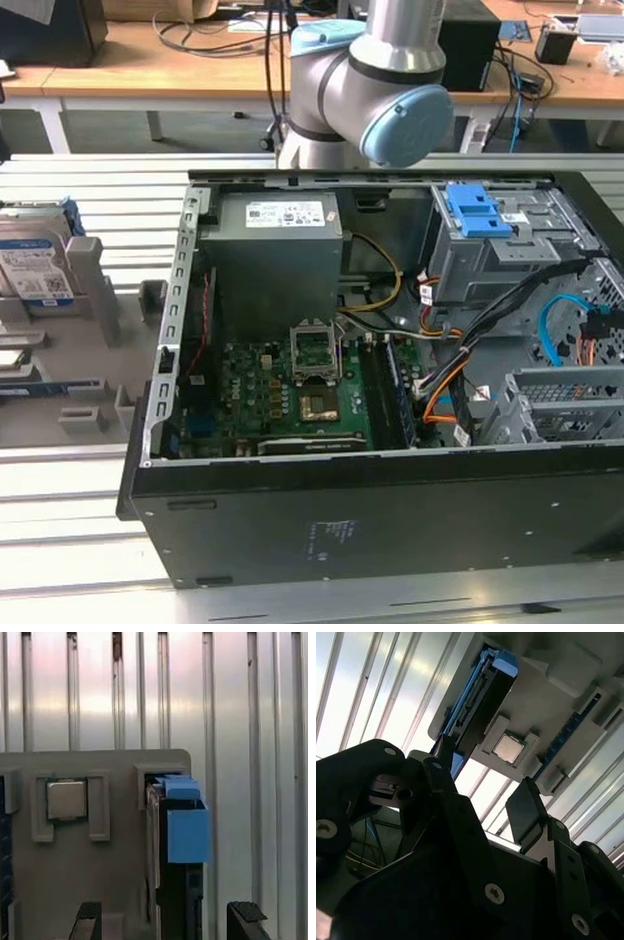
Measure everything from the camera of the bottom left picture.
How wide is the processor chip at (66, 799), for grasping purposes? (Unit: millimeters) Approx. 31 mm
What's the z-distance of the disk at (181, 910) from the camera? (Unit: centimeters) Approx. 20.4 cm
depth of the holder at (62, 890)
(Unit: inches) Approx. 13.8 in
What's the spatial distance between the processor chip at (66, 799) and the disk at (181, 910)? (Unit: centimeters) Approx. 16.5 cm
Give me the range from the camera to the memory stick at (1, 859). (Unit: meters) Approx. 0.329 m
